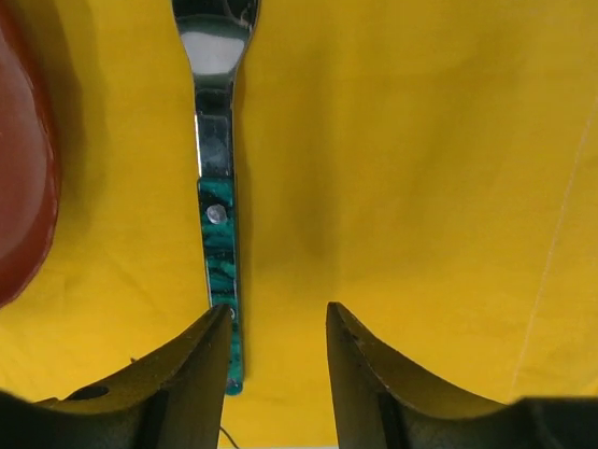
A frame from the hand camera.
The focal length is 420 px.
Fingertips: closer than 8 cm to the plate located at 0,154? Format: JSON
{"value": false}
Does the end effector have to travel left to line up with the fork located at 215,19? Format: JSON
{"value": true}
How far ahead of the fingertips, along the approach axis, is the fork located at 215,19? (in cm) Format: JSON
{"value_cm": 4}
